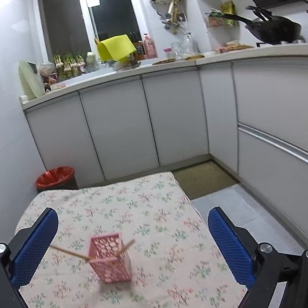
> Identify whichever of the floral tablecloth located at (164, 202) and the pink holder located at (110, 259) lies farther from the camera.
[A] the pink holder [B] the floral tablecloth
[B]
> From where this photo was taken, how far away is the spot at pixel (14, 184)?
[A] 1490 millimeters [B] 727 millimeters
[B]
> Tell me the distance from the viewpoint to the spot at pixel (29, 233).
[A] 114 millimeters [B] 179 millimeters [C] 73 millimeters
[C]
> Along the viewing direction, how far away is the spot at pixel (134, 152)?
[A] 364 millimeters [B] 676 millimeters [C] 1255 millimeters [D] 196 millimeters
[C]
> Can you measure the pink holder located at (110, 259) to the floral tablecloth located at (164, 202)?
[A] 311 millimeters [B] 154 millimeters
[A]
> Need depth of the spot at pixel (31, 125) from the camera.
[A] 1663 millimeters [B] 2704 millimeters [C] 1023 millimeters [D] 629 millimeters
[C]
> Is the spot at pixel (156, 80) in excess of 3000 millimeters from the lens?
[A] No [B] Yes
[A]
